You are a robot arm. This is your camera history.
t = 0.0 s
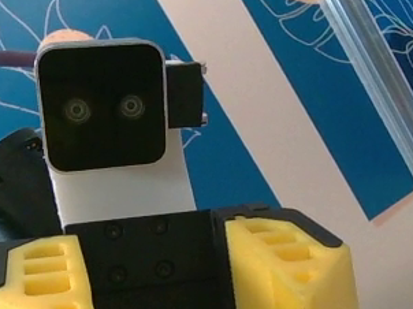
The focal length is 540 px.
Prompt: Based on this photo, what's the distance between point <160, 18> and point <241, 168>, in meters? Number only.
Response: 0.247

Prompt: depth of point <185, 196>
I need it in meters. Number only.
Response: 0.189

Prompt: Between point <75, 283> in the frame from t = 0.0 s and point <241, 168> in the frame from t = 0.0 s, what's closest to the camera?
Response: point <75, 283> in the frame from t = 0.0 s

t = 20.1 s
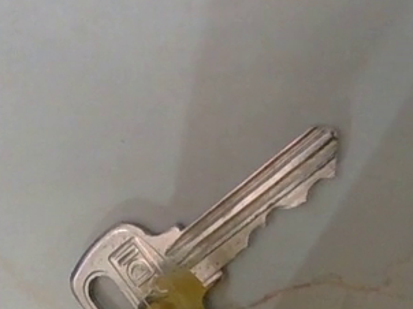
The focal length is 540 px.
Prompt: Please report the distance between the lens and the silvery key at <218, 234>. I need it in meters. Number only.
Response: 0.086

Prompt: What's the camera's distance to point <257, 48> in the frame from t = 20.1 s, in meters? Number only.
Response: 0.080

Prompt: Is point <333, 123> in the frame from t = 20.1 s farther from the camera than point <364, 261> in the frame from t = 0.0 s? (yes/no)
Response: No

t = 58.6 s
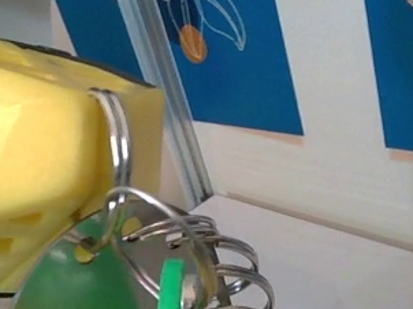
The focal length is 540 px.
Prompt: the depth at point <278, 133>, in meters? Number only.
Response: 0.782

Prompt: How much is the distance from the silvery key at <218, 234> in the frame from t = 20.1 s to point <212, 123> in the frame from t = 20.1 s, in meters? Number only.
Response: 0.018

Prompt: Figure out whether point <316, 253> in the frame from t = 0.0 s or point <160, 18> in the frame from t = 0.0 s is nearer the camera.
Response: point <316, 253> in the frame from t = 0.0 s

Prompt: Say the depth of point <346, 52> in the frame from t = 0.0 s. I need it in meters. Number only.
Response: 0.845

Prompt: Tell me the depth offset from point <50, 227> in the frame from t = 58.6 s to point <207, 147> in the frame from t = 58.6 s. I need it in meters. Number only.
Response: 0.857

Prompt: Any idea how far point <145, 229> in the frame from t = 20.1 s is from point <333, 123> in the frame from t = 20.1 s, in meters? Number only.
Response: 0.035

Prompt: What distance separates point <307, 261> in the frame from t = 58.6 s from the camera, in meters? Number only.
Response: 0.701

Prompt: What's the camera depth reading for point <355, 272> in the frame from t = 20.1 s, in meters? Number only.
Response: 0.081

